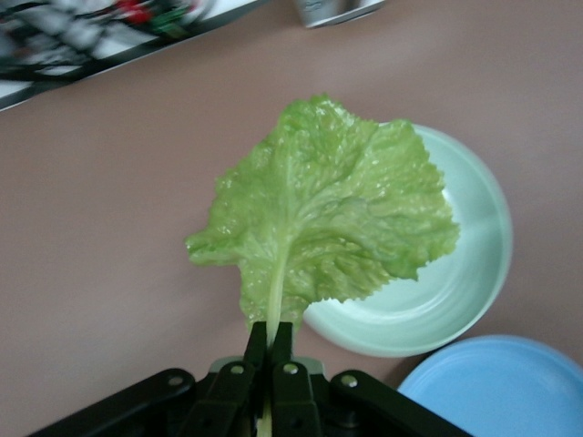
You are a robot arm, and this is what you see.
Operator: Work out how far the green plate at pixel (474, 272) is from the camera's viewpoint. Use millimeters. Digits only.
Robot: 310
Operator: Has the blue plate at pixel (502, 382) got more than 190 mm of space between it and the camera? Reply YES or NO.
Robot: YES
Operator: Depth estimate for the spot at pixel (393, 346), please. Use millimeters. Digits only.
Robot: 296
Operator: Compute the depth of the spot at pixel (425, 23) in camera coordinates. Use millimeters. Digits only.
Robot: 351
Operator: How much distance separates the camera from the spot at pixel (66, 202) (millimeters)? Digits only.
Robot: 338
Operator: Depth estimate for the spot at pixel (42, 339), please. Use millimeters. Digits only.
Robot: 326
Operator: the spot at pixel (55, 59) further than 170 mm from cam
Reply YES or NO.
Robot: YES
